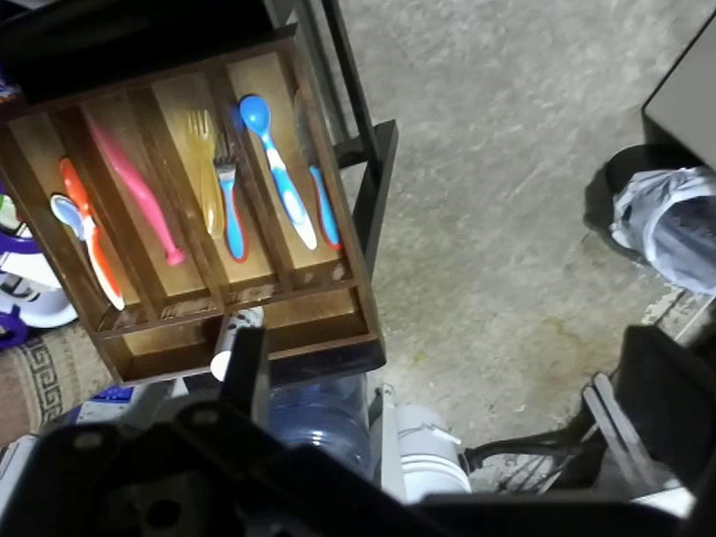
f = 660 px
Taking the yellow fork at (207, 182) as the reference, the brown tray at (320, 309) is farther away by 10 centimetres.
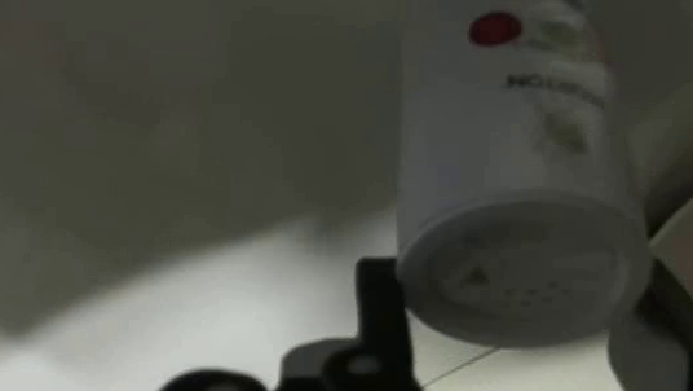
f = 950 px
Taking the point at (445, 109) as the reference, the point at (212, 310) is farther away by 14 centimetres.
